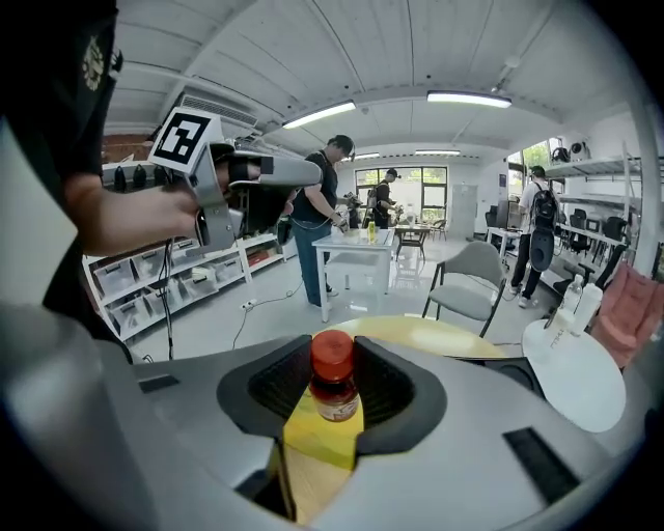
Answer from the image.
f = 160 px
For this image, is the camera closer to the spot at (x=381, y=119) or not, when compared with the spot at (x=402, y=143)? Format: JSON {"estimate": true}
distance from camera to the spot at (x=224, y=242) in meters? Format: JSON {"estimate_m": 0.153}
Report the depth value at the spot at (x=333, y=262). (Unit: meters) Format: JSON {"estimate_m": 1.375}
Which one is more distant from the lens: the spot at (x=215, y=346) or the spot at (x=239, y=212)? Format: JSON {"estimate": "spot at (x=215, y=346)"}
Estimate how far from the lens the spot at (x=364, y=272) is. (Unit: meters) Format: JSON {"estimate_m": 1.194}
